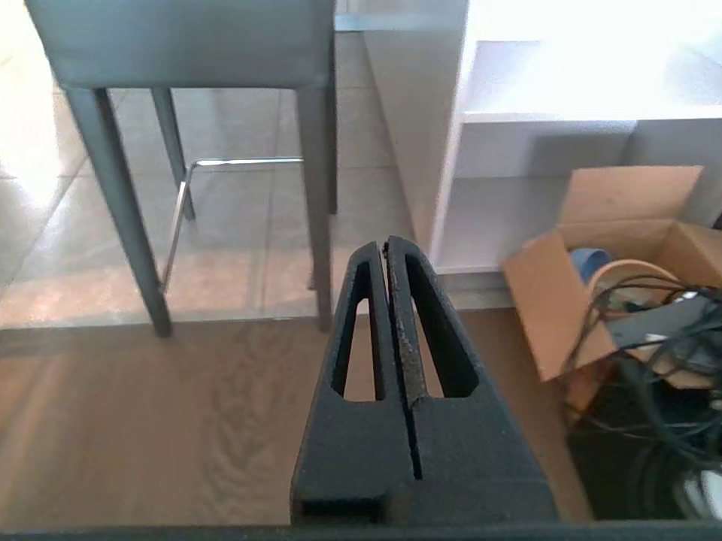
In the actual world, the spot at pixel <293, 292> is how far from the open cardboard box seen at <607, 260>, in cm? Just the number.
68
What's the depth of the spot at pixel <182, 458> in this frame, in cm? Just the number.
86
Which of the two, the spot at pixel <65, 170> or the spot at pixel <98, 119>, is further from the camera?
spot at pixel <65, 170>
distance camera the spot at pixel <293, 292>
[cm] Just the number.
116
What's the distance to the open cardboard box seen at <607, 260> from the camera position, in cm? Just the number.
99
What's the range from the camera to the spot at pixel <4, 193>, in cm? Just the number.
142
